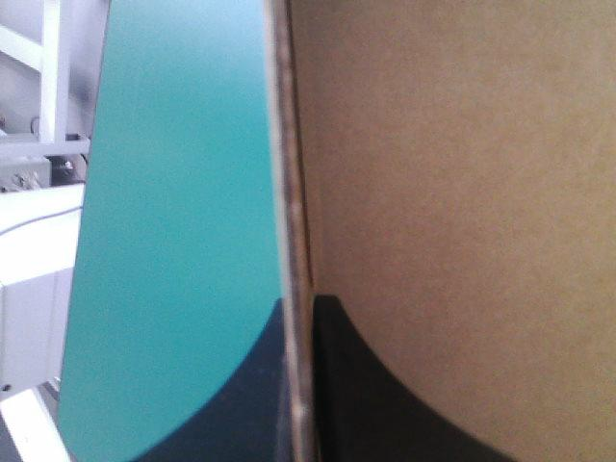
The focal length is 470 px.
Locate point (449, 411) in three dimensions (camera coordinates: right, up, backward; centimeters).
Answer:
(4.8, -6.8, -16.1)

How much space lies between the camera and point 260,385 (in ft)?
0.26

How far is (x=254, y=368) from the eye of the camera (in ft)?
0.28

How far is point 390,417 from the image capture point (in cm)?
6.8

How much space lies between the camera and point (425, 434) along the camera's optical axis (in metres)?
0.06

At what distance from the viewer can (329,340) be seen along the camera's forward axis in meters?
0.09

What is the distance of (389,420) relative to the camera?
0.221 feet

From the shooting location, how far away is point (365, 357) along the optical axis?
0.286 ft

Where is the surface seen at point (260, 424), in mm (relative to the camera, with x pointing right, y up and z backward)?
(-6, -30, -67)

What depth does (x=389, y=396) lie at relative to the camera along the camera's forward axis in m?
0.07

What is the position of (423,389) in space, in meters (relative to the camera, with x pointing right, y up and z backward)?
(0.040, -0.061, -0.160)

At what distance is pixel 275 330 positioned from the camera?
0.10 m
